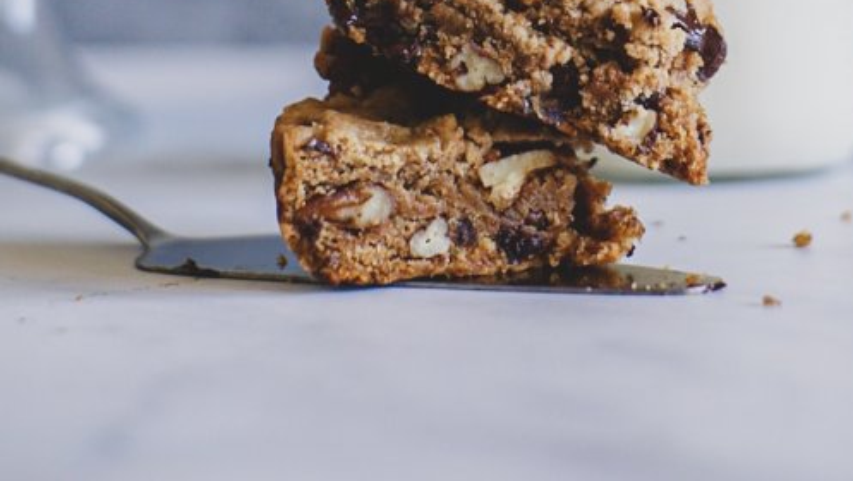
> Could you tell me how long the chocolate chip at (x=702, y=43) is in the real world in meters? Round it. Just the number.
0.01
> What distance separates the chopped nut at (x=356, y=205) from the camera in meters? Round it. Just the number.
0.44
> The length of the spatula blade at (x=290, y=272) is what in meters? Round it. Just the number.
0.10
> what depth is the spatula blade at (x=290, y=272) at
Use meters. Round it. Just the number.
0.45
